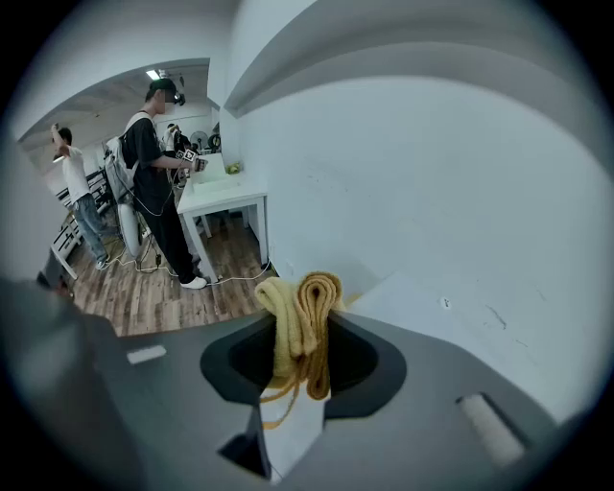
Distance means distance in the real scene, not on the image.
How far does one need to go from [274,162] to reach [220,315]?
46.48 inches

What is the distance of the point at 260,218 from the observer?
3.526 ft

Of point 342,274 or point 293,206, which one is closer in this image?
point 342,274

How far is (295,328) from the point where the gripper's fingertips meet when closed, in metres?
0.019

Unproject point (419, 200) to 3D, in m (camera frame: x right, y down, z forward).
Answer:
(0.238, -0.087, 0.253)

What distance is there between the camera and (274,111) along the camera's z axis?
1.998 feet

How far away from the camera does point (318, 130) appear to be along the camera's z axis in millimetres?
422

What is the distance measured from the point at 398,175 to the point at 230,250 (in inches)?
65.02

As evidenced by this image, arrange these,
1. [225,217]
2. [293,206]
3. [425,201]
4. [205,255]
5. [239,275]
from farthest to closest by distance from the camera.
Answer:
[225,217] > [239,275] > [205,255] > [293,206] > [425,201]

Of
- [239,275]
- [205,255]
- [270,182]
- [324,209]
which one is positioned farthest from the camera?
[239,275]

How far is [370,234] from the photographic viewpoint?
37.8 centimetres

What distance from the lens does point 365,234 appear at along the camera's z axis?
395mm

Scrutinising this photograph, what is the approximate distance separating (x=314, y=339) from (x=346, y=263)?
1.381ft

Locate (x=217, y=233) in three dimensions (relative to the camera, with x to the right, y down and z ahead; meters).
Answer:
(-1.164, -0.115, 1.721)

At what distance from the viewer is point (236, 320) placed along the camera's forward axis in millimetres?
77

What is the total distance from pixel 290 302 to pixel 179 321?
142.5 centimetres

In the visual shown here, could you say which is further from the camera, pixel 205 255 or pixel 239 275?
pixel 239 275

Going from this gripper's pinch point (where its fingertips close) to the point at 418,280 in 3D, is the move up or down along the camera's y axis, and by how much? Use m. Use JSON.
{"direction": "down", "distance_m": 0.038}

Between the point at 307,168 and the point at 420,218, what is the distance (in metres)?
0.431

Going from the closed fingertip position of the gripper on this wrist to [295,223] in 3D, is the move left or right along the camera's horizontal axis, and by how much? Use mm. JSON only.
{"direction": "left", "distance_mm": 45}

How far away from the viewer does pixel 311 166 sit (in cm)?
50.9

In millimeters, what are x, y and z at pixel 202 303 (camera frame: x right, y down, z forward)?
(-885, 526, 1033)

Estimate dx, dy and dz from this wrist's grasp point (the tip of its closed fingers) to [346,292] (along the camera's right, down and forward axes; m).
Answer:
(0.160, 0.135, 0.413)

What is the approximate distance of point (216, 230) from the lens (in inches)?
69.30

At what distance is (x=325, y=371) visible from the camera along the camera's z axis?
86mm

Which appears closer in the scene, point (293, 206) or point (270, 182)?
point (293, 206)

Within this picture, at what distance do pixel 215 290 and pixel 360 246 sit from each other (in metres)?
1.289
